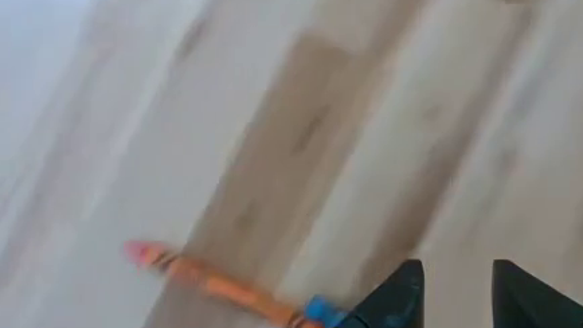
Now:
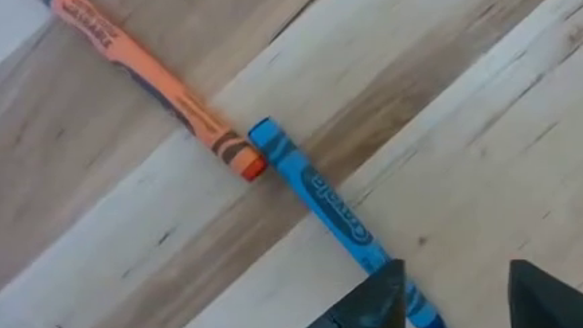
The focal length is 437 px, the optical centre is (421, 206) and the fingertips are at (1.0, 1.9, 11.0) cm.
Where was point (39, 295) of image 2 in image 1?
out of view
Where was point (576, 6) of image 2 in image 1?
[499, 132]
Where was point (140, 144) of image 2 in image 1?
out of view
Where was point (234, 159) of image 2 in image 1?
out of view
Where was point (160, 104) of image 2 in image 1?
[244, 310]
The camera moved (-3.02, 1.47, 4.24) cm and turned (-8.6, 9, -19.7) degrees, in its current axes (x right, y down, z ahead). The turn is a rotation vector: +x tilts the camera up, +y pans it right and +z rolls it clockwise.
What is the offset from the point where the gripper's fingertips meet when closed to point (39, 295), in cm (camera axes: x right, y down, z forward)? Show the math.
Same point in image 1: out of view, so can't triangulate
Estimated depth ≈ 12.8 cm
Right of the camera ≈ -11.4 cm
Down from the camera ≈ 2.6 cm
Offset = (right, down, depth) - fingertips = (-11.4, 2.6, 12.8) - (1.0, 1.9, 11.0) = (-12.4, 0.7, 1.8) cm
Between the fingers? no
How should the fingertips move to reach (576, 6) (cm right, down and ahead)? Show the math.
Same point in image 1: (499, 132)
Lens distortion: small
With the camera's turn undone = (499, 132) rotated by (8.6, -9, 19.7) degrees = (464, 85)
Shift in x = 464 - 576 = -112 px
Pixels from centre = 464 - 421 = 43 px
Depth = (focal length * move right - pixels from centre * move ahead) / shift = (437 * (-3.02) - 43 * 4.24) / (-112) = (-1319.74 - 182.32) / (-112) = -1502.06 / (-112) = 13.4 cm
Right of the camera = (x - centre x) * depth / focal length = (576 - 421) * 13.4 / 437 = 4.8 cm
Down from the camera = (y - centre y) * depth / focal length = (6 - 206) * 13.4 / 437 = -6.1 cm
Offset = (right, down, depth) - fingertips = (4.8, -6.1, 13.4) - (1.0, 1.9, 11.0) = (3.8, -8.0, 2.4) cm
Between the fingers? no
